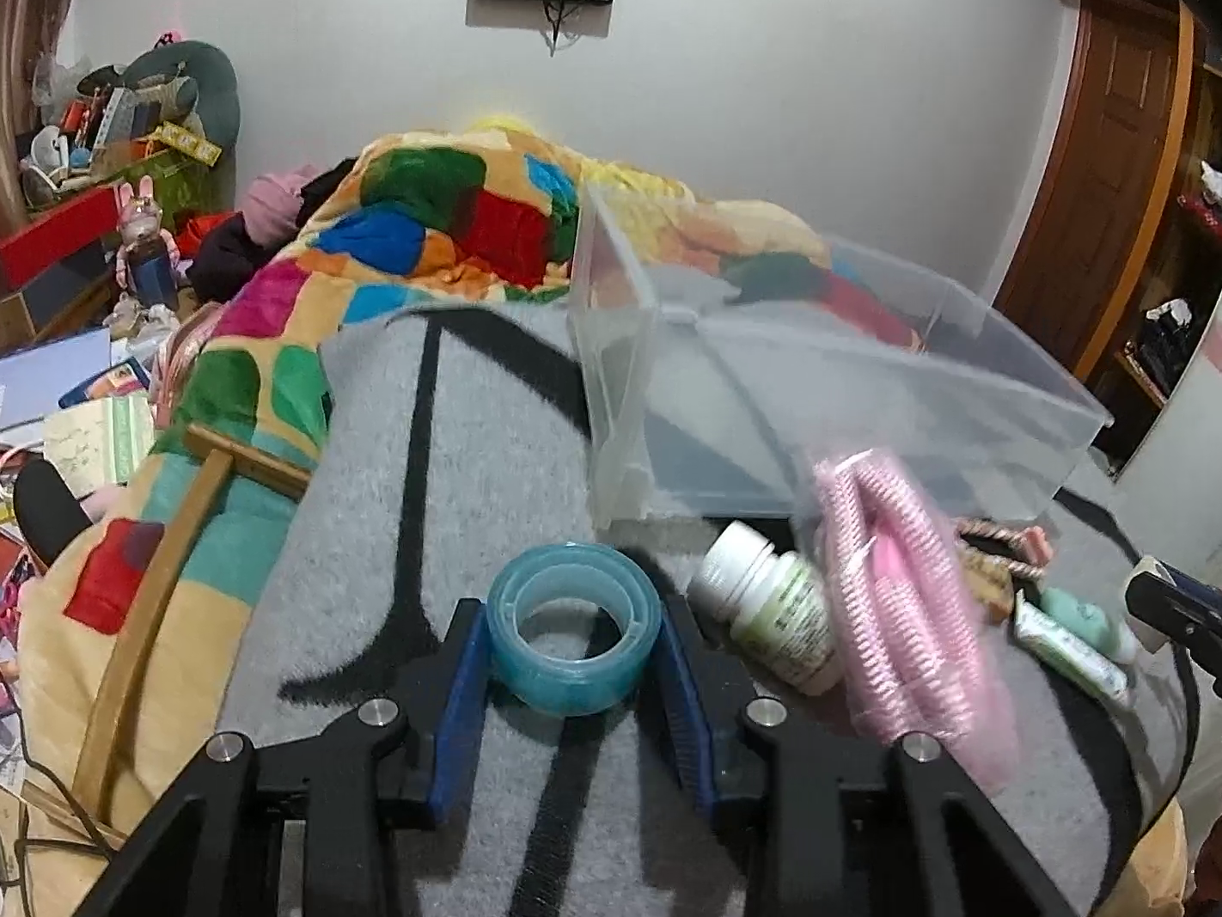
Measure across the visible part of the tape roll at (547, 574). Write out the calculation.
True span ≈ 4.0 cm
Edge pixels: (565, 544), (586, 713)
Span in the image = √((586 − 565)² + (713 − 544)²) = 170 px
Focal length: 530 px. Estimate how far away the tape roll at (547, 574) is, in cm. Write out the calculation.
Distance from the camera = focal length × true span / span in the image = 530 × 4.0 / 170 = 12.5 cm
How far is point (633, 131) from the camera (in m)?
1.409
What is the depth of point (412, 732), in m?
0.073
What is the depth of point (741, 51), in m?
1.192
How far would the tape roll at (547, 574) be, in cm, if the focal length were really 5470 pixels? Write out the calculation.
Distance from the camera = focal length × true span / span in the image = 5470 × 4.0 / 170 = 128.7 cm
